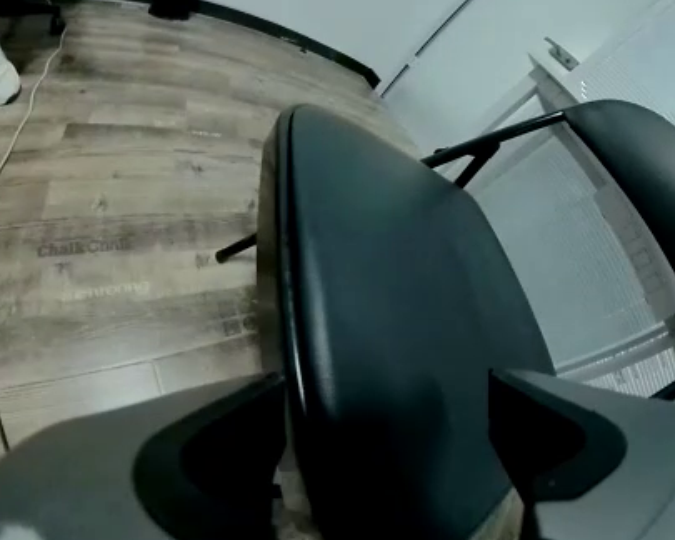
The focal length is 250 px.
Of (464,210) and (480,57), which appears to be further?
(480,57)

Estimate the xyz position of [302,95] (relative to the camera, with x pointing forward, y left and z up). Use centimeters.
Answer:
(105.0, 19.3, 81.4)

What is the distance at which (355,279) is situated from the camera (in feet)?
0.425

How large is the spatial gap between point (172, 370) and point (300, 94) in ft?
3.927

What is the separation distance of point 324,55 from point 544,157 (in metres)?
1.571

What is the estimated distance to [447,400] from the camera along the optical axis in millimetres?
121

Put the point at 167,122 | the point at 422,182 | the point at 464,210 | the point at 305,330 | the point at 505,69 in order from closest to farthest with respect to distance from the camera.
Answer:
the point at 305,330
the point at 422,182
the point at 464,210
the point at 167,122
the point at 505,69

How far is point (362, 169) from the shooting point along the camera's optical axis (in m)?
0.168

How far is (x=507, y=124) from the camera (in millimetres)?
960

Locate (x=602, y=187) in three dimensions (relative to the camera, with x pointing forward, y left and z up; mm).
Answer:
(657, -1081, 338)

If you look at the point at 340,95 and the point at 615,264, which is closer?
the point at 615,264

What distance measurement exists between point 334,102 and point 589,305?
5.512 ft

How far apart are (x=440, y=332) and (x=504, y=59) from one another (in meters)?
1.691

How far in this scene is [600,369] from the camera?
791mm

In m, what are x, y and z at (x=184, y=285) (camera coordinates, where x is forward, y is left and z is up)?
(0.478, 0.304, -0.033)

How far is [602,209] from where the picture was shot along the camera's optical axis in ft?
2.244

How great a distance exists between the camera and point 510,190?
1.070 m

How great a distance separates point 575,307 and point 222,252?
1.465 metres

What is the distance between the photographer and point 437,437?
112 millimetres

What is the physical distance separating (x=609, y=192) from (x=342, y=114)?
130.0 centimetres

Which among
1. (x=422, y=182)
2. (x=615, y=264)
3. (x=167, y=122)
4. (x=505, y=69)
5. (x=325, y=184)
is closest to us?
(x=325, y=184)

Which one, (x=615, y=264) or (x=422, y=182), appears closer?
(x=422, y=182)

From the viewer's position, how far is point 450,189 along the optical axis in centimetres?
27.3
